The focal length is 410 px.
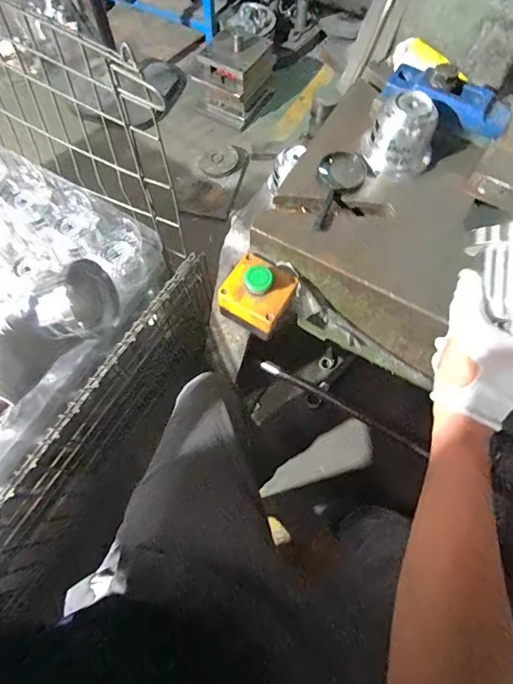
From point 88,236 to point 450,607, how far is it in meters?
0.73

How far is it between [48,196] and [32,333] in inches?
16.73

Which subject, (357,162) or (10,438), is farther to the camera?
(10,438)

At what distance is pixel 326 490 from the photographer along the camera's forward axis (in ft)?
3.60

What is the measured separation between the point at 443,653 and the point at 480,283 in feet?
0.91

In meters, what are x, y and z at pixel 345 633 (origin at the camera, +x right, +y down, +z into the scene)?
(0.089, 0.284, 0.443)

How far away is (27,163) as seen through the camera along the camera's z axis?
2.500 feet

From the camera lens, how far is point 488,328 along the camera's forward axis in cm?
32.6

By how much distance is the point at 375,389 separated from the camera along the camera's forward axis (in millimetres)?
1176

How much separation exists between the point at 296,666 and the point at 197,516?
0.660ft

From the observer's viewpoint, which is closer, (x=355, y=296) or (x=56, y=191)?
(x=355, y=296)

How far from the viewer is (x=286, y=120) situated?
153.7cm

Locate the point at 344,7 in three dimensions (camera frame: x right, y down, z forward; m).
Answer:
(0.390, -1.475, 1.640)

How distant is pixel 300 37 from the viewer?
161.3 cm

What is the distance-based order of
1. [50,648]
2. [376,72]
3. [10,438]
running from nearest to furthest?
1. [50,648]
2. [376,72]
3. [10,438]

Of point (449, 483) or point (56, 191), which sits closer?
point (449, 483)

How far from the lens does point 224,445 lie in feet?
2.12

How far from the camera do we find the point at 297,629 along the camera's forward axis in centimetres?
46.5

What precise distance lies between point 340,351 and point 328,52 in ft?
4.40

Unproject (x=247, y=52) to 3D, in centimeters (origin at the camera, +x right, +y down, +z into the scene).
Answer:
(-2.8, -101.2, 132.0)

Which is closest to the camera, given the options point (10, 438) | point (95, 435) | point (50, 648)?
point (50, 648)

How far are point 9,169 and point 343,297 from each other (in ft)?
2.35

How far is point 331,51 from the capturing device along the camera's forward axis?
5.358 ft
